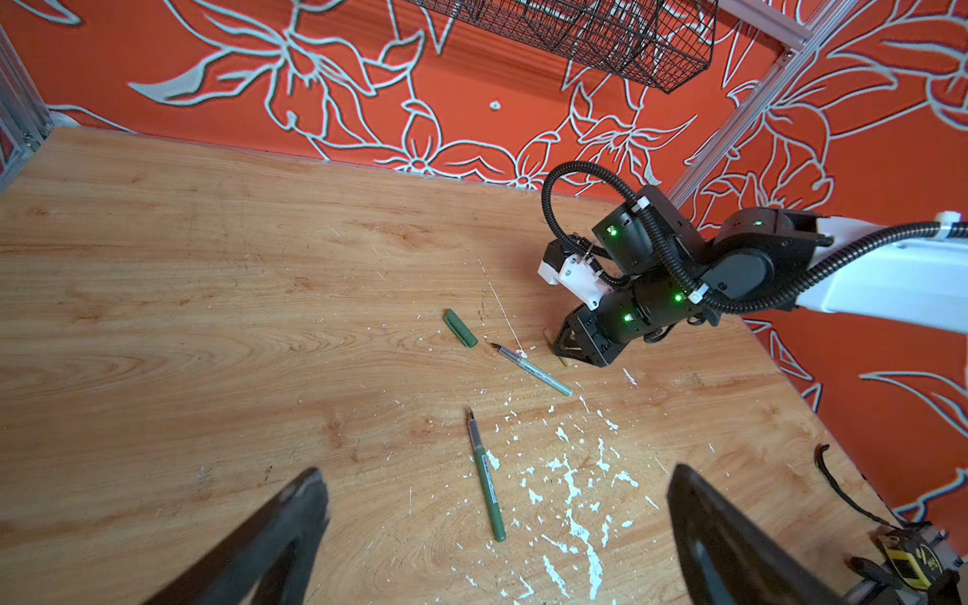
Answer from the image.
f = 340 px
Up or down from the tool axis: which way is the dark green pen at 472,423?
It's down.
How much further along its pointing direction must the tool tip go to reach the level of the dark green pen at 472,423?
Around 215 millimetres forward.
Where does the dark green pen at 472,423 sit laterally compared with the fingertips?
Probably 20 millimetres to the left.
